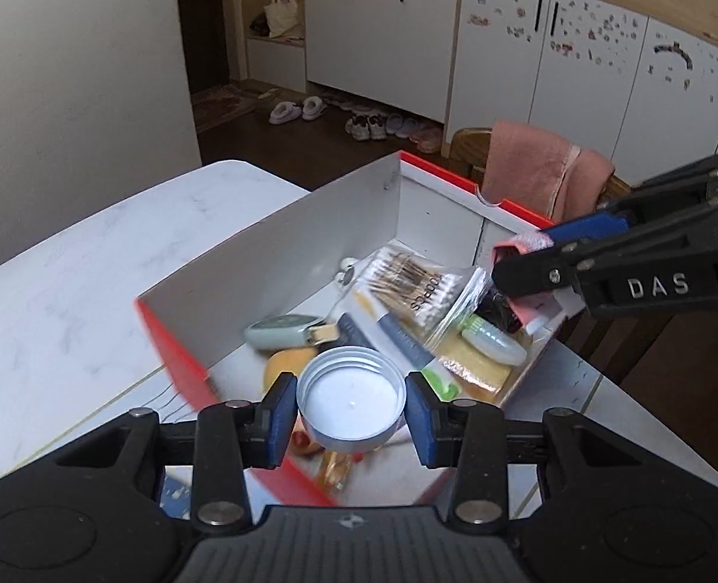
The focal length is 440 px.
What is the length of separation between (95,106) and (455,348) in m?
1.175

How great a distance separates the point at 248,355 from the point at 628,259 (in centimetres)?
31.6

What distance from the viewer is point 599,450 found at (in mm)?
80

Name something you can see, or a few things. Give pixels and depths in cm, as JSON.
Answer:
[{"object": "patterned table", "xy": [30, 297], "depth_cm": 40.6}, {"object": "red box", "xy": [178, 362], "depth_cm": 25.2}, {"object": "cotton-swab pack", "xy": [413, 285], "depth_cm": 34.6}, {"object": "silver screw lid", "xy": [350, 403], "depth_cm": 15.3}]

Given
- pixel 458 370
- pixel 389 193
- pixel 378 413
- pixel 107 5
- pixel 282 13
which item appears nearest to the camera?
pixel 378 413

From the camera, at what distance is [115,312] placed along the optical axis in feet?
1.310

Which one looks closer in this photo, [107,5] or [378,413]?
[378,413]

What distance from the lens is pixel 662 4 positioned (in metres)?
1.229

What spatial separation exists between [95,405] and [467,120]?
2.019 meters

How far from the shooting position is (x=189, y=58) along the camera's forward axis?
8.432 ft

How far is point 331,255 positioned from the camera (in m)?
0.412

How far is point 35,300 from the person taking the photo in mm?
403

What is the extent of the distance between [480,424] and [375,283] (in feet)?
0.870

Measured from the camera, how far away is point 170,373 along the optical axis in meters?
0.311

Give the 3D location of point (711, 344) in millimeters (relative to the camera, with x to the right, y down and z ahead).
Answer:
(1377, 219, 1306)

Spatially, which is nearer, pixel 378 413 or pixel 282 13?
pixel 378 413

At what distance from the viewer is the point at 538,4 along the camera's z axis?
1.394 m

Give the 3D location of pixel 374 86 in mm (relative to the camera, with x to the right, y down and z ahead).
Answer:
(89, -1118, 2222)
